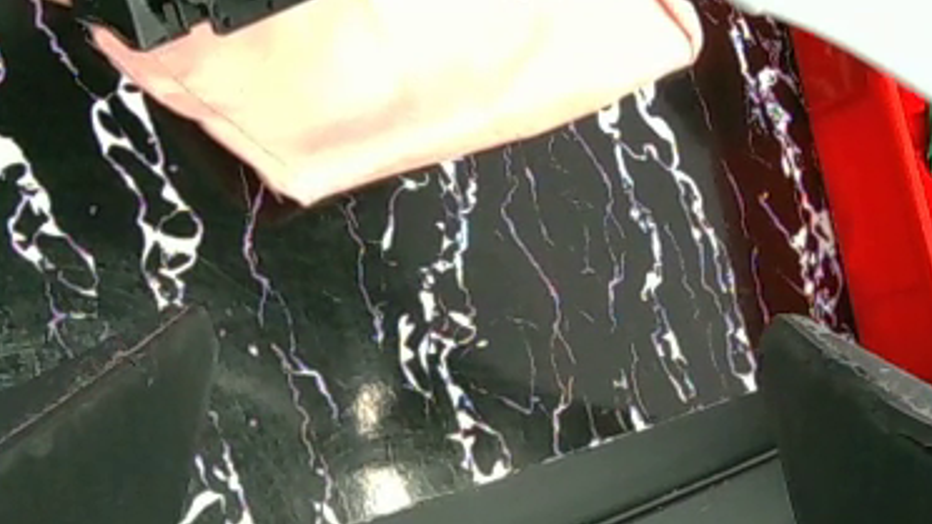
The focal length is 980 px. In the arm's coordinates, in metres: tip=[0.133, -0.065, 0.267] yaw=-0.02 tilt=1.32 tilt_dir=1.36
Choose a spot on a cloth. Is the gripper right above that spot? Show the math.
Cloth: pixel (419, 63)
Going straight down, the gripper lands at: (47, 495)
Offset right in the picture ≈ 0.138 m
Offset up in the picture ≈ 0.223 m
Picture right, in the arm's axes = (cos(yaw), sin(yaw)) = (cos(-0.02), sin(-0.02)) = (1.000, -0.020)
Picture up, in the arm's axes = (-sin(yaw), cos(yaw)) = (0.020, 1.000)
Move = offset right × picture right + offset up × picture up = 0.138 × (1.000, -0.020) + 0.223 × (0.020, 1.000) = (0.142, 0.220) m
New position = tip + move = (0.133, -0.065) + (0.142, 0.220) = (0.275, 0.155) m
Distance to move = √(0.142² + 0.220²) = 0.262 m
Lined up (within 0.02 m)? 0.262 ≥ 0.02, so no
